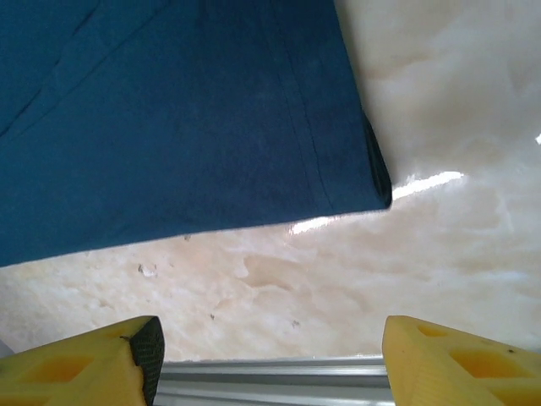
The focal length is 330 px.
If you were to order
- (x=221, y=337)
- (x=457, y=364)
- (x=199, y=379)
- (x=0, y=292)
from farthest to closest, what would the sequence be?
1. (x=0, y=292)
2. (x=199, y=379)
3. (x=221, y=337)
4. (x=457, y=364)

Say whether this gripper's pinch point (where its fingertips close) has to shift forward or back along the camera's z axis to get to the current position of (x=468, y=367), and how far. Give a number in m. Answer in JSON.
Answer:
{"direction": "back", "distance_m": 0.022}

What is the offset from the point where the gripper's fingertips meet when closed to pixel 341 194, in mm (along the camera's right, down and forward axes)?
(29, -40, 46)

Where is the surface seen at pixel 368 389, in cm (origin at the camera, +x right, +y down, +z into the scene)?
(6.3, 11.7, 21.2)

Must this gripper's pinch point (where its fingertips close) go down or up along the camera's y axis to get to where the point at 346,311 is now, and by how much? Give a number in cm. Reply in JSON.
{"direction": "down", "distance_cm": 2.3}

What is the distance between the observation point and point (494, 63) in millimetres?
97

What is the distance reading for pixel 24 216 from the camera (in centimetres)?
28.0

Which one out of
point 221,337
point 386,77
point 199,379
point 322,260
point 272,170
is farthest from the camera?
point 199,379

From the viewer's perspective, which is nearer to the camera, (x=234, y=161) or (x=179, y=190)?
(x=234, y=161)

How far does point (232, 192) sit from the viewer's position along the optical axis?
16.4cm

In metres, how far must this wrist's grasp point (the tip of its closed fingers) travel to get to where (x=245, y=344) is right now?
0.172

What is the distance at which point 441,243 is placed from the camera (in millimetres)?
136

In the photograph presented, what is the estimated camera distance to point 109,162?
19.2 cm

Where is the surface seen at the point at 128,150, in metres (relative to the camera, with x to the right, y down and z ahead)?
(-0.077, -0.031, 0.179)

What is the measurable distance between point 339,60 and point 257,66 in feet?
0.103

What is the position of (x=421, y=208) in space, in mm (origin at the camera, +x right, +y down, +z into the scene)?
(60, 1, 131)

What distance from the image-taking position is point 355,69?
11.4cm

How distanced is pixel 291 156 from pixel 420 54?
5.9 centimetres

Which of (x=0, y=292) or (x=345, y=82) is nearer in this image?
(x=345, y=82)

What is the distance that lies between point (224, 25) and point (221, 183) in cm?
7.0

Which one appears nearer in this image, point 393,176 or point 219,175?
point 393,176

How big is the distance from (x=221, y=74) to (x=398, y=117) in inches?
2.76

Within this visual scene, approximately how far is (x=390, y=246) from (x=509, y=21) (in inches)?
3.54

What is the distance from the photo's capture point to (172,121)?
15.6 centimetres

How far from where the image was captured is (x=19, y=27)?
165 mm

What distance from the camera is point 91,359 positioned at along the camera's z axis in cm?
6.8

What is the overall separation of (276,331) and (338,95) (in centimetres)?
16.3
